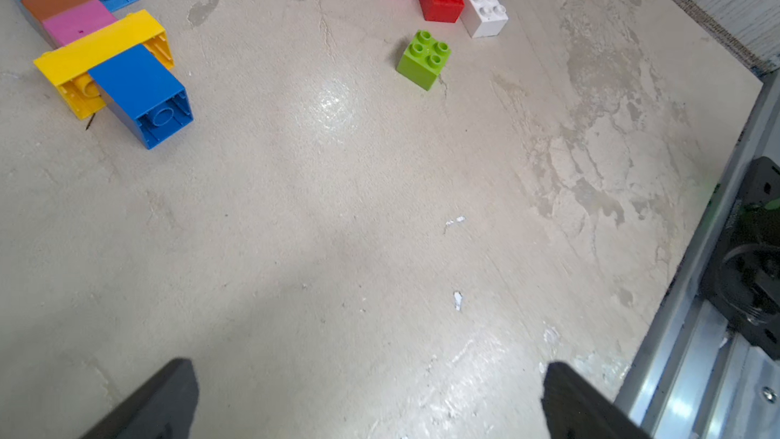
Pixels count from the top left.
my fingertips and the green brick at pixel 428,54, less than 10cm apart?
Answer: no
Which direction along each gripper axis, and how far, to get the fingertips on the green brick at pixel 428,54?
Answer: right 4.2cm, up 3.8cm, forward 22.6cm
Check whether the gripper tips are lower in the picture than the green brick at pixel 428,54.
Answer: yes
